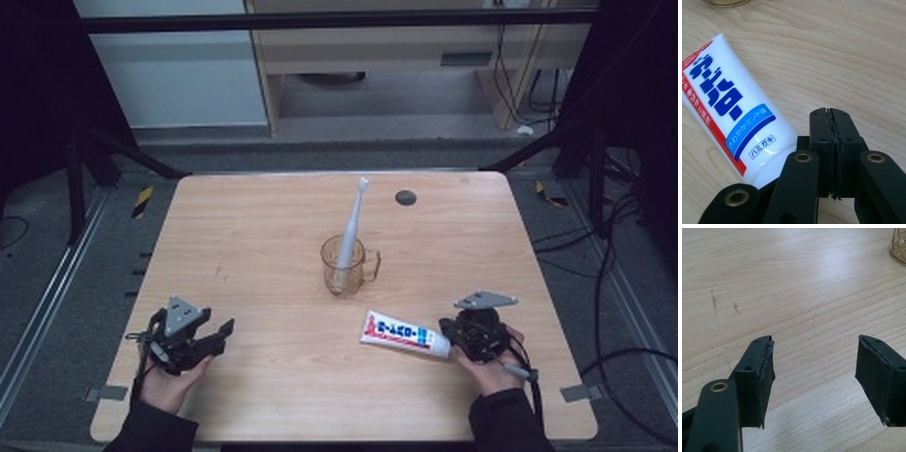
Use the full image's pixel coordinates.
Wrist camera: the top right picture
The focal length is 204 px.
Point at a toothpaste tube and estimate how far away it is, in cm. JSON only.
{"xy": [727, 109], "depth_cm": 12.2}
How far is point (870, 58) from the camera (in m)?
0.168
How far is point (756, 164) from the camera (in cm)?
9.5
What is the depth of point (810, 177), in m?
0.061
